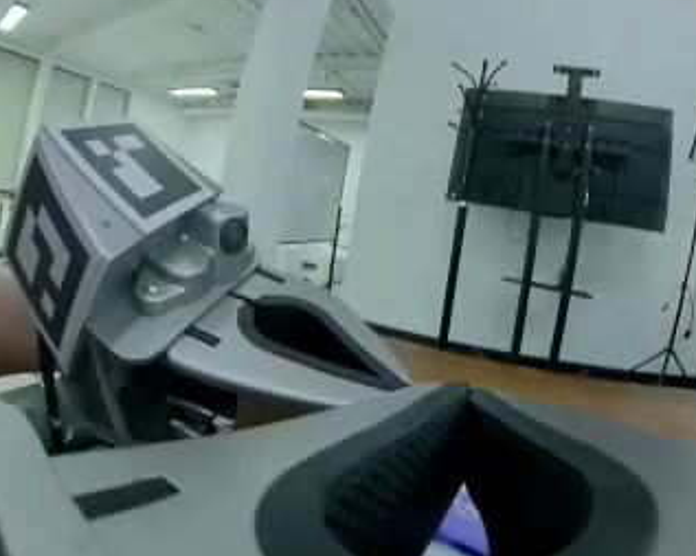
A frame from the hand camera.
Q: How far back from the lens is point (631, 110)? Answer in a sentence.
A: The camera is separated from point (631, 110) by 1.091 metres.
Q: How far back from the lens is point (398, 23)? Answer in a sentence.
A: The camera is separated from point (398, 23) by 1.900 metres.
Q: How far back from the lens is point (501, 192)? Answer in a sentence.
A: The camera is separated from point (501, 192) by 1.501 metres.
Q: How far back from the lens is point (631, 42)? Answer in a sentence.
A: The camera is separated from point (631, 42) by 1.203 metres.
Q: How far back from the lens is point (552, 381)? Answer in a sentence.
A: The camera is separated from point (552, 381) by 0.314 metres.
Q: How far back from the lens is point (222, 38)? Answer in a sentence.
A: The camera is separated from point (222, 38) by 3.320 metres.
